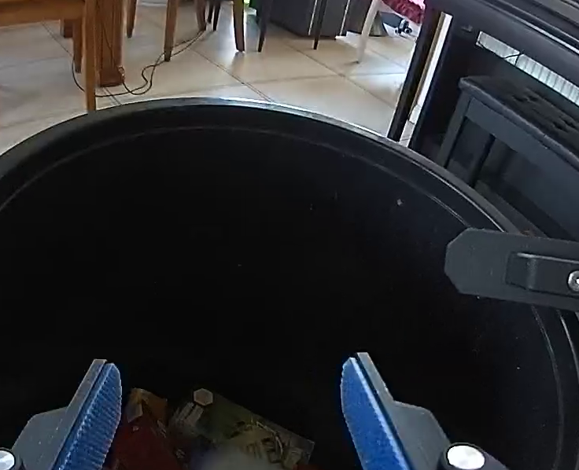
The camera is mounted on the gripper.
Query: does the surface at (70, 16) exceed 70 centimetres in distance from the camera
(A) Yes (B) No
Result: (A)
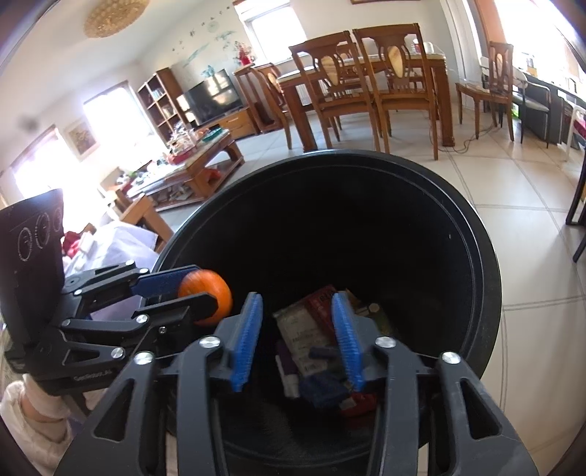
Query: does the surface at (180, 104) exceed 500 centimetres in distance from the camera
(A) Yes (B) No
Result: (B)
